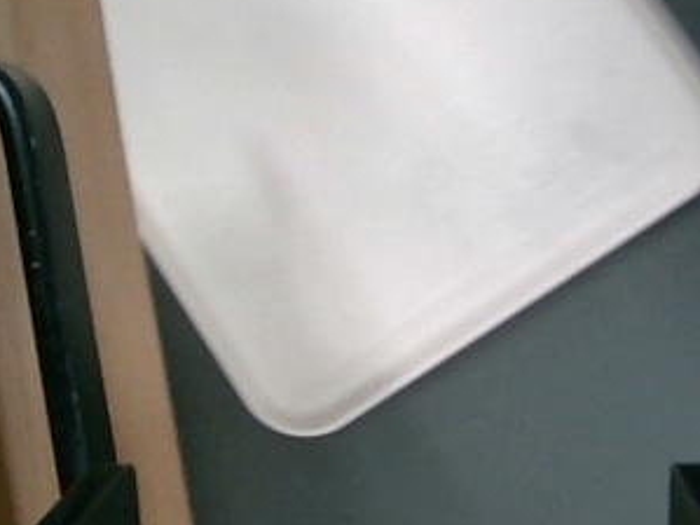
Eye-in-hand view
What's the straight distance from pixel (504,385) over to the handle at pixel (52,287)? Round it. -> 0.29 m
Compare the handle at pixel (52,287) with pixel (214,24): which one is closer to the camera? -> the handle at pixel (52,287)
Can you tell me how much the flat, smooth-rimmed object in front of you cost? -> I can't tell its price.
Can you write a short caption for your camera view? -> Rounded corner of a pale tray-like object beside a wooden edge.
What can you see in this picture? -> I see part of a white, tray-like object with a rounded corner on a dark grey surface, with a light wooden piece and a black bar on the left, and dark gripper tips at the bottom corners.
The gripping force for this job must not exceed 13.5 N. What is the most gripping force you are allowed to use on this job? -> I may use at most 13.5 N of gripping force.
